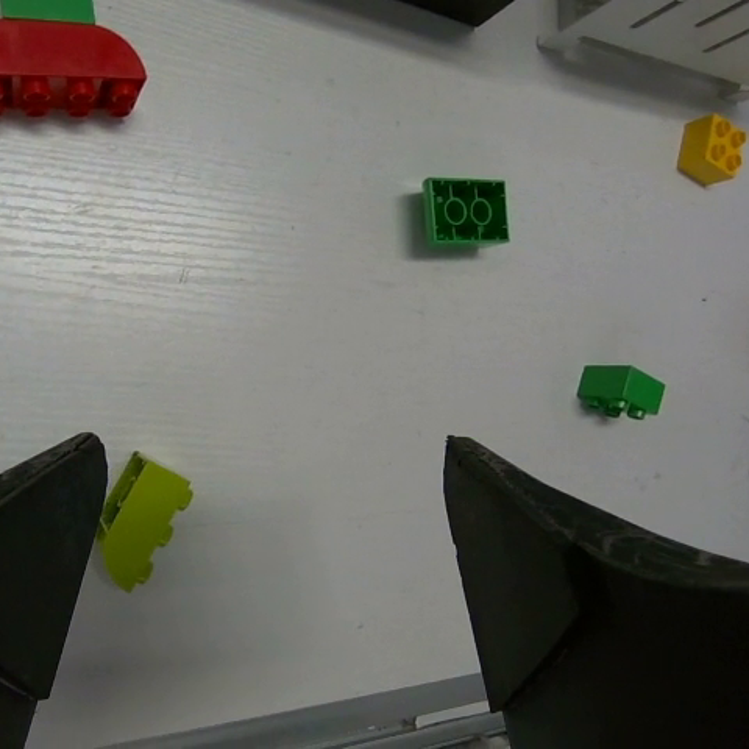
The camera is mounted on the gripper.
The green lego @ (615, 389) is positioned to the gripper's right.
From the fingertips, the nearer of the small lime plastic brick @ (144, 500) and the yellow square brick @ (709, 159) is the small lime plastic brick.
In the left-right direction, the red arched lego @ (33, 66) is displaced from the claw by 87 mm left.
